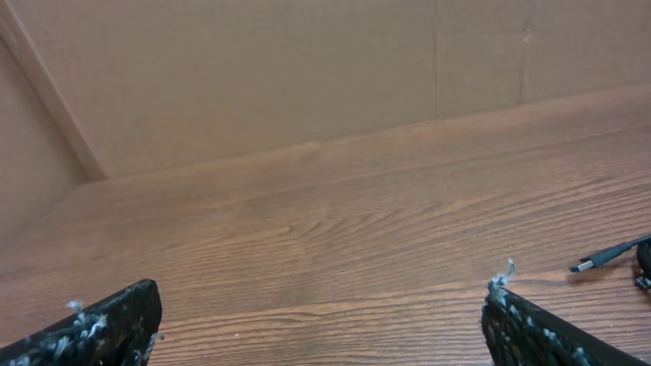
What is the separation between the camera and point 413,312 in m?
0.274

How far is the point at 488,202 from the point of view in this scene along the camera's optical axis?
37.2 cm

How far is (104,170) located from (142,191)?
0.499 ft

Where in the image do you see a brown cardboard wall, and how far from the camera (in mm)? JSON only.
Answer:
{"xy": [306, 71], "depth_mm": 567}

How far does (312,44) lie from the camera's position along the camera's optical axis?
54.4 centimetres

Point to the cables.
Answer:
(610, 255)

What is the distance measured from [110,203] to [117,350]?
0.594 meters

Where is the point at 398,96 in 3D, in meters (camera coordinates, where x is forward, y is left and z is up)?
(0.585, -0.127, 0.155)

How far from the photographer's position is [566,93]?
577 mm

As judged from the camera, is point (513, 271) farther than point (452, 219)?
No

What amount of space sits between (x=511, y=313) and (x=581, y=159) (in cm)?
42.5

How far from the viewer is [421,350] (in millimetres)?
245

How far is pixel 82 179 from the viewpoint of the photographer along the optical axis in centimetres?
68.1

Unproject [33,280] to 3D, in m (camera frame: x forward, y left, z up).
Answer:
(0.426, 0.382, -0.126)

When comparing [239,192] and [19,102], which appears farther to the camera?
[19,102]

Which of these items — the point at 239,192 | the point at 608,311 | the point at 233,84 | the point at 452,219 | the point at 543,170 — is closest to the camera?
the point at 608,311

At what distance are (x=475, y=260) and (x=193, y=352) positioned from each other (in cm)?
26.5

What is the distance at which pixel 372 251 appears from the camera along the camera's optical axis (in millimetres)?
344

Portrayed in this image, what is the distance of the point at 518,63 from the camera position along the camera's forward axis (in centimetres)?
55.4
